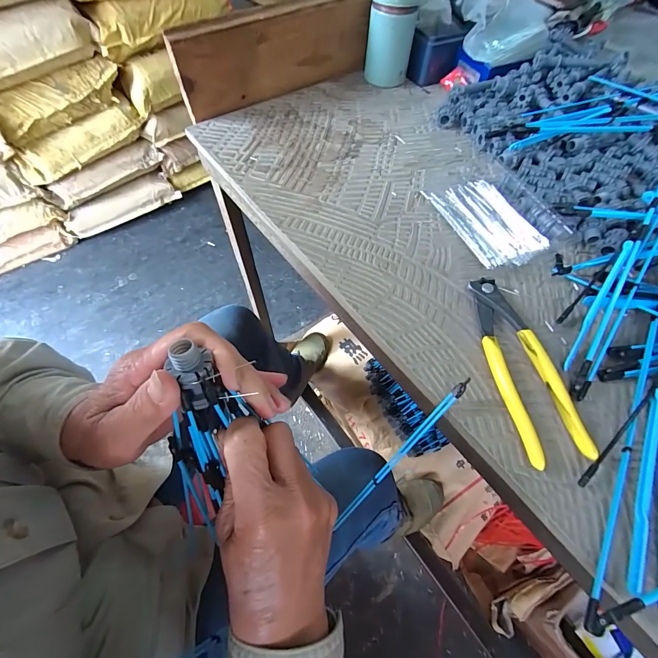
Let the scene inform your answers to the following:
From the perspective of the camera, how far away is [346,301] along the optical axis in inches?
12.80

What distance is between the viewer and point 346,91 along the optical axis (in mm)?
517

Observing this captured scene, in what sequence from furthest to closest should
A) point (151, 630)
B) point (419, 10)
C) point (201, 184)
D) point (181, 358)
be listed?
point (201, 184) → point (419, 10) → point (151, 630) → point (181, 358)

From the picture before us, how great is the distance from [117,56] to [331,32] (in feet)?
3.07

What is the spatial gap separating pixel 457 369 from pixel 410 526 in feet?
1.93

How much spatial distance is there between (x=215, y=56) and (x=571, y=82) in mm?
462

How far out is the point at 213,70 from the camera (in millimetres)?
426

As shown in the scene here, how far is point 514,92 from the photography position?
46.6cm

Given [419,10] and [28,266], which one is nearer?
[419,10]

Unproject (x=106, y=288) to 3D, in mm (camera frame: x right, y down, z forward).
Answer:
(-788, -145, 1224)

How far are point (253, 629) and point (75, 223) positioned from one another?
4.871 ft

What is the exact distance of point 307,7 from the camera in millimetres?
439

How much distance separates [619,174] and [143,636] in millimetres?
668

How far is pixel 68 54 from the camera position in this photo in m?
0.97

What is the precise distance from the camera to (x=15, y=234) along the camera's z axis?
116.9 cm

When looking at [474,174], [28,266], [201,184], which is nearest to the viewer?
[474,174]

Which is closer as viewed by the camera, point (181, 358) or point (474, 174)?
point (181, 358)

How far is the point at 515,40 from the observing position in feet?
1.55

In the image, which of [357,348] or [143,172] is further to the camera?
[143,172]

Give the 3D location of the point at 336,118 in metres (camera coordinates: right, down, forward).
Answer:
(0.011, -0.293, 0.480)

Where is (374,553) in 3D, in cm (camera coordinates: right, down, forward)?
(11.1, 55.1, 84.9)

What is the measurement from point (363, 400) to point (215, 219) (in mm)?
1008

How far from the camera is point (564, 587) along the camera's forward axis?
64.5 cm
